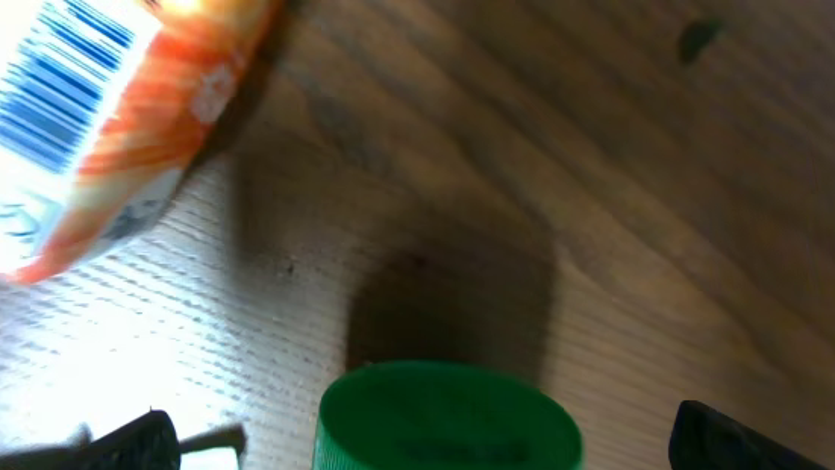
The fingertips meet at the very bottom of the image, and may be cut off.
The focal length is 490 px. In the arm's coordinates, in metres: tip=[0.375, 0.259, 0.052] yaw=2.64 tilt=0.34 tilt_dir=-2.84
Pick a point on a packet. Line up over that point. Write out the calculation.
Packet: pixel (87, 84)
Spot straight below the gripper: (376, 370)
Error right in the picture: about -0.051 m
Error up in the picture: about 0.066 m
Picture right, in the arm's axes = (cos(yaw), sin(yaw)) = (cos(2.64), sin(2.64)) = (-0.877, 0.481)
Picture up, in the arm's axes = (-sin(yaw), cos(yaw)) = (-0.481, -0.877)
Move = error right * picture right + error up * picture up = -0.051 * (-0.877, 0.481) + 0.066 * (-0.481, -0.877) = (0.013, -0.082) m
New position = tip + move = (0.375, 0.259) + (0.013, -0.082) = (0.388, 0.177) m
Length of the move = sqrt(0.013^2 + (-0.082)^2) = 0.083 m
Lined up before moving (within 0.02 m)? 0.083 >= 0.02, so no
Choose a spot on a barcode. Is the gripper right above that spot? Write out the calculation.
Barcode: pixel (79, 44)
Spot straight below the gripper: (376, 370)
Error right in the picture: about -0.052 m
Error up in the picture: about 0.072 m
Picture right, in the arm's axes = (cos(yaw), sin(yaw)) = (cos(2.64), sin(2.64)) = (-0.877, 0.481)
Picture up, in the arm's axes = (-sin(yaw), cos(yaw)) = (-0.481, -0.877)
Move = error right * picture right + error up * picture up = -0.052 * (-0.877, 0.481) + 0.072 * (-0.481, -0.877) = (0.011, -0.088) m
New position = tip + move = (0.375, 0.259) + (0.011, -0.088) = (0.386, 0.171) m
Length of the move = sqrt(0.011^2 + (-0.088)^2) = 0.089 m
Lined up (within 0.02 m)? 0.089 >= 0.02, so no
